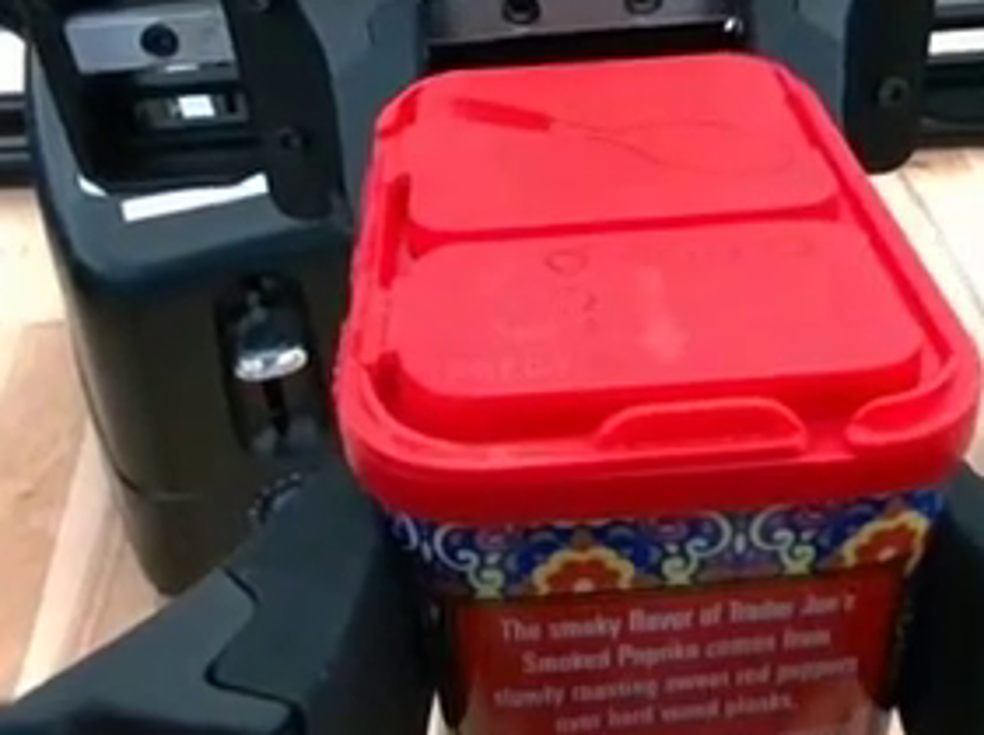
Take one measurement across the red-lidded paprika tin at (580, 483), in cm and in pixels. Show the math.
Physical size ≈ 3.9 cm
Opposite edges: (365, 483), (940, 483)
Size in pixels = 940 - 365 = 575 px
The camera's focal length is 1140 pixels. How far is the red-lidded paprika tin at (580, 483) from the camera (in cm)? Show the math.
Distance from the camera = focal length · physical size / size in pixels = 1140 · 3.9 / 575 = 7.7 cm
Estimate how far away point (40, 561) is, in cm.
45.2
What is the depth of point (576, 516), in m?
0.076
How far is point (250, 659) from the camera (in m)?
0.063
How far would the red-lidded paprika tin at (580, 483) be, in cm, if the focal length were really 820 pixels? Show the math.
Distance from the camera = focal length · physical size / size in pixels = 820 · 3.9 / 575 = 5.6 cm
